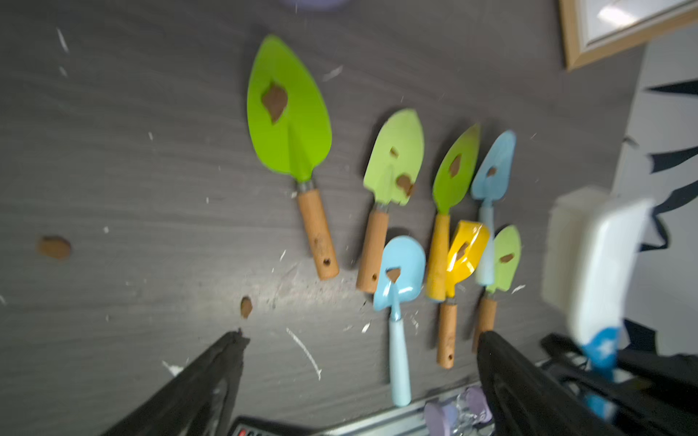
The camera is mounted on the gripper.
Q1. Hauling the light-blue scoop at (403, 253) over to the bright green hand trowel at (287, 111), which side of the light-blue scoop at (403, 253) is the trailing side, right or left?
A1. right

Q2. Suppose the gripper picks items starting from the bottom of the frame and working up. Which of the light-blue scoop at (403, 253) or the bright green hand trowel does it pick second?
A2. the bright green hand trowel

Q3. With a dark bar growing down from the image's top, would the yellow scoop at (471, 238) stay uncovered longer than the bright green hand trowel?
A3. yes

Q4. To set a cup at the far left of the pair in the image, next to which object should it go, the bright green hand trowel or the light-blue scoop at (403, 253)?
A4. the bright green hand trowel

